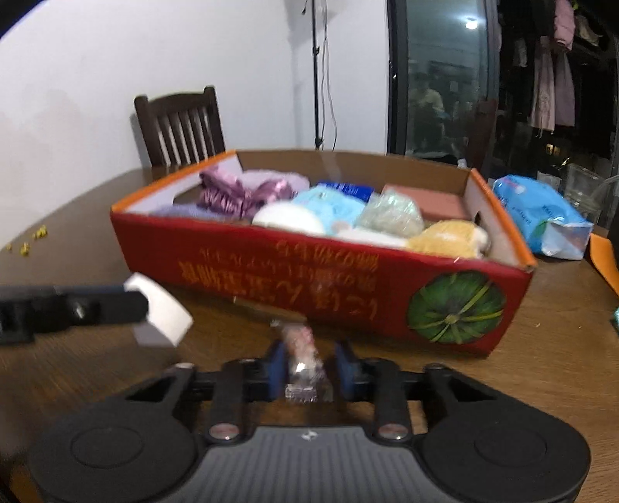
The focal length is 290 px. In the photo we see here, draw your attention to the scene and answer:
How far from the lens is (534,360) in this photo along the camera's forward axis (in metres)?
0.154

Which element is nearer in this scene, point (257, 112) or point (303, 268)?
point (303, 268)

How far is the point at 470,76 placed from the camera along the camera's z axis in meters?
1.225

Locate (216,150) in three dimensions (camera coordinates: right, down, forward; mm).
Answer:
(-373, -520, 1025)

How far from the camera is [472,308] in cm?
14.4

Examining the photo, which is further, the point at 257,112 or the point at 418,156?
the point at 418,156

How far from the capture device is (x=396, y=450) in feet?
0.163

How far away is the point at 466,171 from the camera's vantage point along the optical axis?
0.288 m

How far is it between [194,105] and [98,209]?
645 mm

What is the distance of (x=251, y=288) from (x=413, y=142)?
1.844 metres

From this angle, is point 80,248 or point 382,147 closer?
point 80,248

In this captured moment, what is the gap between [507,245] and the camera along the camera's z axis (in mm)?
158

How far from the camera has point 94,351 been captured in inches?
6.84

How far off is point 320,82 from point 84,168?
1389 mm

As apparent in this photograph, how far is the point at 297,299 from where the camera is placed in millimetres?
186

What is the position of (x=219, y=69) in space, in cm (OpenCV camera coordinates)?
(-38.8, -90.4, 94.2)

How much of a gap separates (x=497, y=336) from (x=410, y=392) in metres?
0.102

